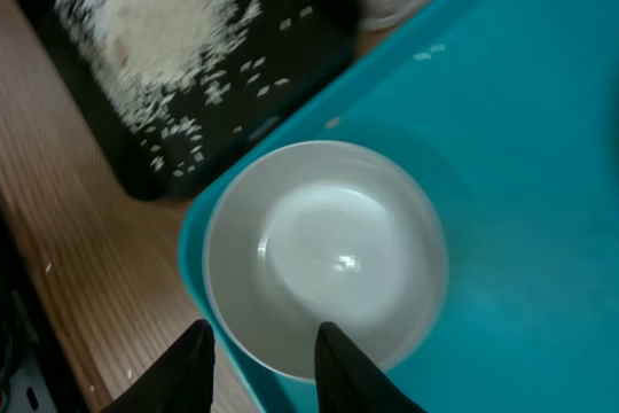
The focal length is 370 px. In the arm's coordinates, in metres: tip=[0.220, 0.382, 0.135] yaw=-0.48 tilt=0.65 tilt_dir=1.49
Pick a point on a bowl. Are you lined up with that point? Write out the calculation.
Bowl: at (326, 252)
Where the gripper would land, going straight down: (327, 297)
Gap right in the picture ~ 0.000 m
Gap up in the picture ~ 0.027 m
Picture right, in the arm's axes = (cos(yaw), sin(yaw)) = (cos(-0.48), sin(-0.48)) = (0.887, -0.462)
Picture up, in the arm's axes = (-sin(yaw), cos(yaw)) = (0.462, 0.887)
Move = gap right * picture right + gap up * picture up = 0.000 * (0.887, -0.462) + 0.027 * (0.462, 0.887) = (0.012, 0.024) m
Target = tip + move = (0.220, 0.382) + (0.012, 0.024) = (0.232, 0.406) m
Length of the move = sqrt(0.012**2 + 0.024**2) = 0.027 m
Lined up (within 0.02 m)? 0.027 >= 0.02, so no
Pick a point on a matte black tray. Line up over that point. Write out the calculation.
Matte black tray: at (305, 51)
Where the gripper would land, going straight down: (327, 297)
Gap right in the picture ~ -0.012 m
Gap up in the picture ~ 0.166 m
Picture right, in the arm's axes = (cos(yaw), sin(yaw)) = (cos(-0.48), sin(-0.48)) = (0.887, -0.462)
Picture up, in the arm's axes = (-sin(yaw), cos(yaw)) = (0.462, 0.887)
Move = gap right * picture right + gap up * picture up = -0.012 * (0.887, -0.462) + 0.166 * (0.462, 0.887) = (0.066, 0.153) m
Target = tip + move = (0.220, 0.382) + (0.066, 0.153) = (0.286, 0.535) m
Length of the move = sqrt(0.066**2 + 0.153**2) = 0.167 m
Lined up before the move (within 0.02 m)? 0.167 >= 0.02, so no
